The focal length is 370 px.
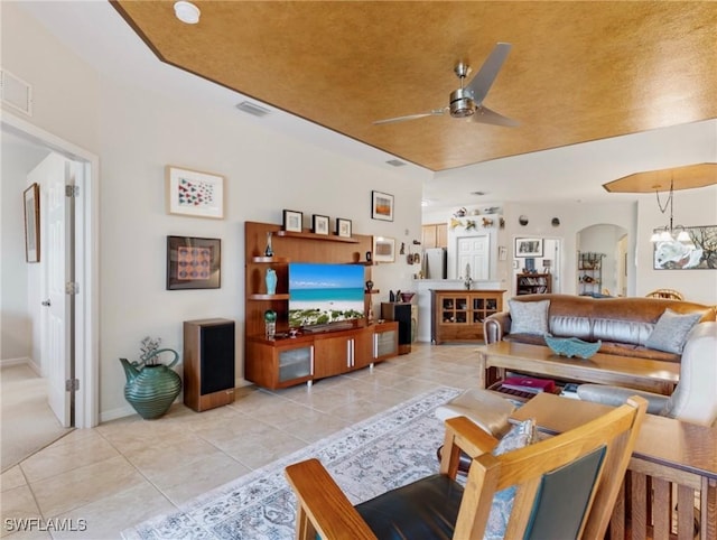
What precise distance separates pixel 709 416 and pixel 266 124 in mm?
4095

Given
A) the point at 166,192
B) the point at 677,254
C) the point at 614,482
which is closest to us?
the point at 614,482

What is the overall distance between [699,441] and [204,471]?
2.42 meters

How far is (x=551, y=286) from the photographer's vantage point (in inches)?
355

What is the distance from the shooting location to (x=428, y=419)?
3053 mm

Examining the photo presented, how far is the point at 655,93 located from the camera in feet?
10.4

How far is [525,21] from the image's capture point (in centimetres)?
226

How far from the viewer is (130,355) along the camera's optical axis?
3.13 m

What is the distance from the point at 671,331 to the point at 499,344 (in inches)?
69.1

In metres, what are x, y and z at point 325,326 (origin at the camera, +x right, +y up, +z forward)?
(-0.39, -0.66, 4.33)

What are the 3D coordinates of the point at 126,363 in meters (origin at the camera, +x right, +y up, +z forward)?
(-1.86, -0.75, 2.96)

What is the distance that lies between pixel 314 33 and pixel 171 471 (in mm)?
2885

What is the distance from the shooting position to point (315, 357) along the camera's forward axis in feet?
13.0

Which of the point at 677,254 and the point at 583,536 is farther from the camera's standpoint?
the point at 677,254

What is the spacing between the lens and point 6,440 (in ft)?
8.54

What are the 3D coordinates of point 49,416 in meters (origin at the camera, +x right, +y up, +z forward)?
(-2.54, -1.20, 3.04)

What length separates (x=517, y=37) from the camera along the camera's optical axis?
2.41 m

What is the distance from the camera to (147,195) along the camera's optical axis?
3227 mm

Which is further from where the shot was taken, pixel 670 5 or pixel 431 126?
pixel 431 126

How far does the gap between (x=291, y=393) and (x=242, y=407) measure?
0.53m

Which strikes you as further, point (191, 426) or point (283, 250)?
point (283, 250)

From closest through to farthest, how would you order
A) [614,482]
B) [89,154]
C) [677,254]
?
[614,482], [89,154], [677,254]

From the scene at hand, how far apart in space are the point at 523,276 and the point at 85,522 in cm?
905
